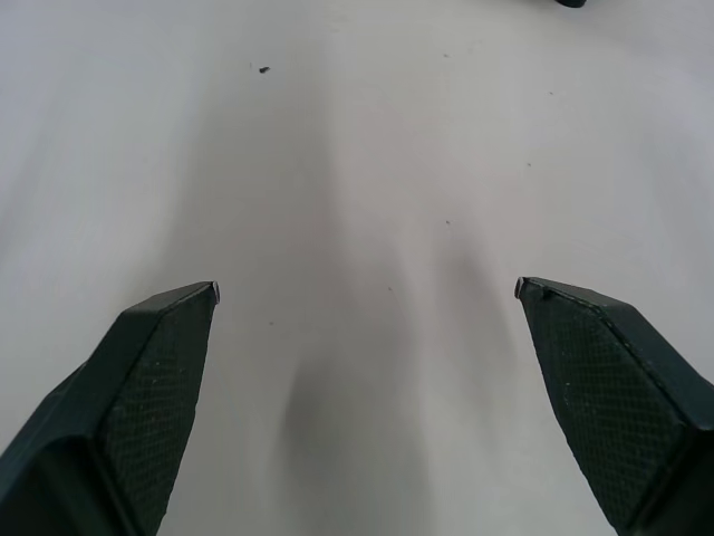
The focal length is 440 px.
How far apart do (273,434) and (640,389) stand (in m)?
0.084

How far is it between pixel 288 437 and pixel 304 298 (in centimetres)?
3.9

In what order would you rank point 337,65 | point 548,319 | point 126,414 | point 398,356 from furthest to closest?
point 337,65
point 398,356
point 548,319
point 126,414

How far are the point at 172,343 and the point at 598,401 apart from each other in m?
0.072

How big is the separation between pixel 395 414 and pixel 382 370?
13 millimetres

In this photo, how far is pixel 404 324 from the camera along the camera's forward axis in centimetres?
13.1

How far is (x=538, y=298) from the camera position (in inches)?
3.71

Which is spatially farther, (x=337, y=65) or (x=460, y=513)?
(x=337, y=65)

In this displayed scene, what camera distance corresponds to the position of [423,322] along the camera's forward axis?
5.18 inches

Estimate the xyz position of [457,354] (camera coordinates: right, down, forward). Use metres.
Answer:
(0.031, 0.025, 0.126)

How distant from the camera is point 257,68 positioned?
0.584 ft

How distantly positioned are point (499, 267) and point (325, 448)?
0.077 m

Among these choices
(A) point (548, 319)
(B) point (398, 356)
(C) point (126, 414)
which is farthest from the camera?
(B) point (398, 356)

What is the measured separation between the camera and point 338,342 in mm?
127

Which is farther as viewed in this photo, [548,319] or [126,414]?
[548,319]

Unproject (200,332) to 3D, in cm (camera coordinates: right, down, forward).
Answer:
(-3.1, 1.3, 9.0)

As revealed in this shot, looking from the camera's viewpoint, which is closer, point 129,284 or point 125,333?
point 125,333

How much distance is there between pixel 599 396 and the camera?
71 mm

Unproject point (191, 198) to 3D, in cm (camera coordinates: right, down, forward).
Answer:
(-5.3, -2.3, 14.7)

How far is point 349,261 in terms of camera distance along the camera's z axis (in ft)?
0.458

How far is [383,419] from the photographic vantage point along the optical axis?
11.7 cm

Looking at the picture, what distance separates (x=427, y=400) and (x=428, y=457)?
15 mm

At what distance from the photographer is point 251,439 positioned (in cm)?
11.2
